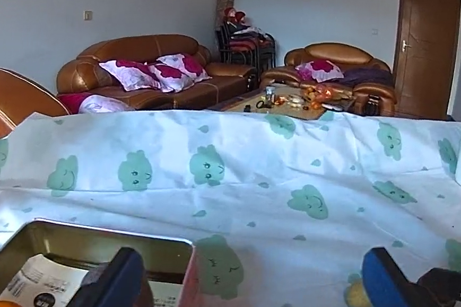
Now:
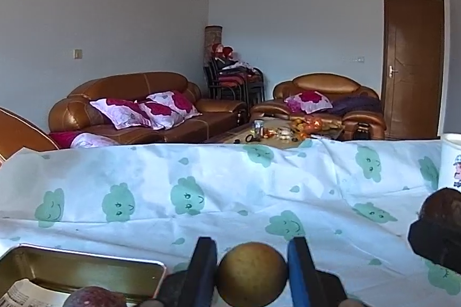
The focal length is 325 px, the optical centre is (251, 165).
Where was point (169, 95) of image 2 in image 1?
[179, 58]
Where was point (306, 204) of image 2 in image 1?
[327, 179]
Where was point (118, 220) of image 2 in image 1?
[135, 190]
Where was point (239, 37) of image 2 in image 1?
[252, 2]
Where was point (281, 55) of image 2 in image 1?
[294, 21]
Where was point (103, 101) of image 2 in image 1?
[112, 63]
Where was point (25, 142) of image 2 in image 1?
[35, 106]
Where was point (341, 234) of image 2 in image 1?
[363, 213]
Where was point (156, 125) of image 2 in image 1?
[165, 87]
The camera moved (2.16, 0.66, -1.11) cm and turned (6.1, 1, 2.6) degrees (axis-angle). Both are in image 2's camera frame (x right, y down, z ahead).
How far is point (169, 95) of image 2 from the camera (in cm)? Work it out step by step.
Same point in image 1: (179, 58)
Lens distortion: too large to triangulate
Depth ≈ 317.0 cm
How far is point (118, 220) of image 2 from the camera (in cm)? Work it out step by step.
Same point in image 1: (135, 190)
Lens distortion: too large to triangulate
Depth ≈ 37.3 cm
